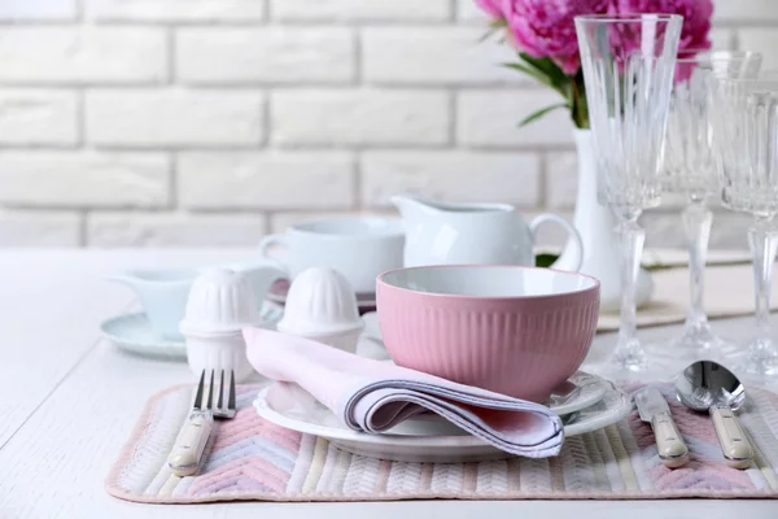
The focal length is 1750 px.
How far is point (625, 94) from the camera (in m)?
1.308
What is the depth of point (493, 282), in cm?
118.0
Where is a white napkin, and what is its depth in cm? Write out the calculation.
Location: (402, 393)
Opposite edges: (249, 352), (563, 437)
Size in the image = √((563 − 249)² + (437 − 352)²) = 325 px
True size ≈ 19.2 cm
Distance from the camera = focal length × true size ÷ size in the image = 1750 × 19.2 ÷ 325 = 103.4 cm
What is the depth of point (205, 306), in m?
1.280
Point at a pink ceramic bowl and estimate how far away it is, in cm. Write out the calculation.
Location: (489, 325)
Opposite edges: (380, 314), (593, 332)
Size in the image = √((593 − 380)² + (332 − 314)²) = 214 px
True size ≈ 13.1 cm
Distance from the camera = focal length × true size ÷ size in the image = 1750 × 13.1 ÷ 214 = 107.1 cm
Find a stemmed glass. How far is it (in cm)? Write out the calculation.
Location: (628, 134)
Opposite edges: (628, 14), (630, 370)
Size in the image = √((630 − 628)² + (370 − 14)²) = 356 px
True size ≈ 26.7 cm
Distance from the camera = focal length × true size ÷ size in the image = 1750 × 26.7 ÷ 356 = 131.2 cm
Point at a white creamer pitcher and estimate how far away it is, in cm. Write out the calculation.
Location: (472, 234)
Opposite edges: (405, 227), (581, 244)
Size in the image = √((581 − 405)² + (244 − 227)²) = 177 px
True size ≈ 14.3 cm
Distance from the camera = focal length × true size ÷ size in the image = 1750 × 14.3 ÷ 177 = 141.4 cm
